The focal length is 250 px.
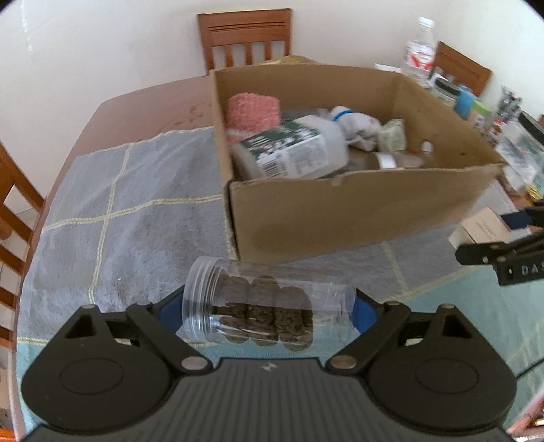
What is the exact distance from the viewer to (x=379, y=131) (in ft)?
0.98

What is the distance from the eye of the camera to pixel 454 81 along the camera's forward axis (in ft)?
2.89

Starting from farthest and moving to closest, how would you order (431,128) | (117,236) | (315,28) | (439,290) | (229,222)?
(315,28), (431,128), (117,236), (439,290), (229,222)

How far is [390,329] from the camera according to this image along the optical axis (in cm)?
7.4

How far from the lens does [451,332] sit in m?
0.07

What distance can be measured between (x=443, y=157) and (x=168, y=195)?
35.6cm

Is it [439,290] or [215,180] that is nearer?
[439,290]

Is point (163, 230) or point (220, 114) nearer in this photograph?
point (220, 114)

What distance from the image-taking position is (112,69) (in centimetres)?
77.1

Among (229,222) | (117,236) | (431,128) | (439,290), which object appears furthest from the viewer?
(431,128)

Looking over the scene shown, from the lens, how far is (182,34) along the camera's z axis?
2.491 feet

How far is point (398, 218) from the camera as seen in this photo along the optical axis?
7.88 inches

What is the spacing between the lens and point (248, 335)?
119mm

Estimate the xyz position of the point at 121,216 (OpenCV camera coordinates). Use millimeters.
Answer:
(-168, -14, 253)

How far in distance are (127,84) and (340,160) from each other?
3.652 ft

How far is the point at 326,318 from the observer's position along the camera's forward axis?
0.396 feet

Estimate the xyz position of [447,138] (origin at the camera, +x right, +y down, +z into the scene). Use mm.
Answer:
(235, -120, 257)

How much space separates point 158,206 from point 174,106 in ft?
0.89

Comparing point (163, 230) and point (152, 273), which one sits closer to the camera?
point (152, 273)

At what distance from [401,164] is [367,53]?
1.14 meters

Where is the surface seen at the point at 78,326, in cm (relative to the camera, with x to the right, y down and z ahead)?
(-7.2, 3.7, 7.0)

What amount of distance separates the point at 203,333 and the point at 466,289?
26.5 cm

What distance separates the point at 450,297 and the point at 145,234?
0.32m
